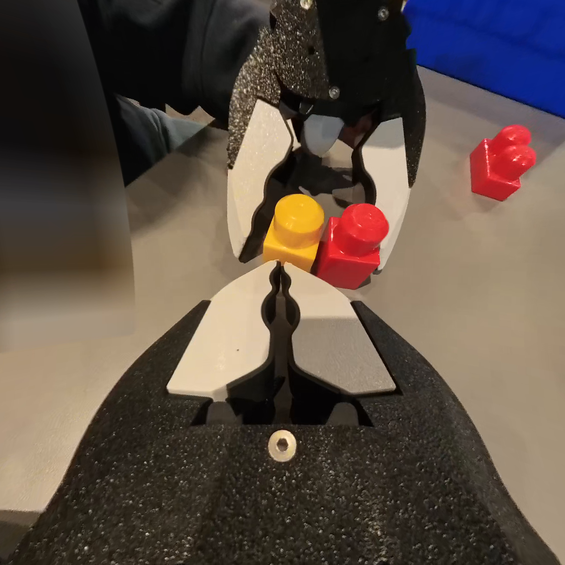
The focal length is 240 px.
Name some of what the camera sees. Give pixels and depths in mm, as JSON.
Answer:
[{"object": "blue bin", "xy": [489, 46], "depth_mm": 298}, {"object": "red two-stud block", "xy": [498, 165], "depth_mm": 218}, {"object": "dark sleeve", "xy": [183, 55], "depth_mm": 201}]

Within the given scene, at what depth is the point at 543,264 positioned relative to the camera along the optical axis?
0.20m

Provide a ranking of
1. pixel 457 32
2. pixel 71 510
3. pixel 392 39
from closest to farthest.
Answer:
pixel 71 510 < pixel 392 39 < pixel 457 32

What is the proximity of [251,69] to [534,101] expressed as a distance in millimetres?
425

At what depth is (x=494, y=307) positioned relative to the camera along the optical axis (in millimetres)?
181

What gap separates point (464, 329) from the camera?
0.17 metres

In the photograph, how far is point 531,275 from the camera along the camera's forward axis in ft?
0.65

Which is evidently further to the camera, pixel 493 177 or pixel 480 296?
pixel 493 177

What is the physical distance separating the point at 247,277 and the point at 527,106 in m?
0.48

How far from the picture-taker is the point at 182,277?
164 mm

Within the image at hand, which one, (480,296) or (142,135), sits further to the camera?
(142,135)

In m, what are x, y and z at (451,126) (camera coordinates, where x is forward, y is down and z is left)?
(0.284, -0.186, -0.202)

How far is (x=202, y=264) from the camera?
0.17m

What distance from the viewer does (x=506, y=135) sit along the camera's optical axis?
22.3 cm

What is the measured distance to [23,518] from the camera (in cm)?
10.6

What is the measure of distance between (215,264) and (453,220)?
21.4cm

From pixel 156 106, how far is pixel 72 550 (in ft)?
1.05

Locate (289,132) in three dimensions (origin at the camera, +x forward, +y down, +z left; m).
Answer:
(0.138, -0.087, -0.004)
